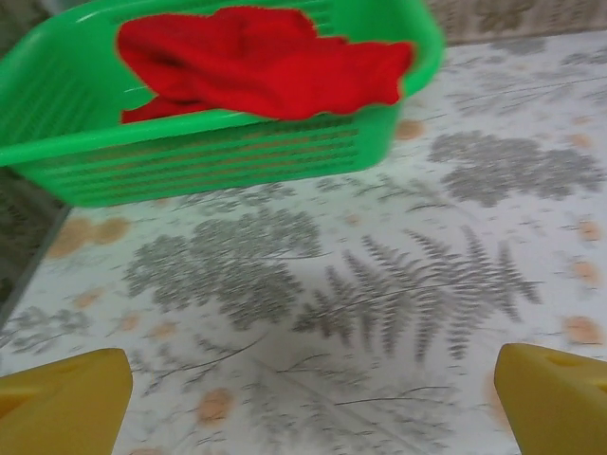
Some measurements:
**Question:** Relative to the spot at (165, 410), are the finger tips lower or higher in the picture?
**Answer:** higher

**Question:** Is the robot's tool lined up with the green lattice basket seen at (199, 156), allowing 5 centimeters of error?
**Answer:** no

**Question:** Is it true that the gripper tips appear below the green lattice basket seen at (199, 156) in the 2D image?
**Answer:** yes

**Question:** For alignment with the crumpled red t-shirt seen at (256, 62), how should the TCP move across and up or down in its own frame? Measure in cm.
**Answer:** 3.3 centimeters to the left / 6.5 centimeters up

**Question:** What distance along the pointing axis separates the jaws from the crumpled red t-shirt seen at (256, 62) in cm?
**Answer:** 17.2 centimeters

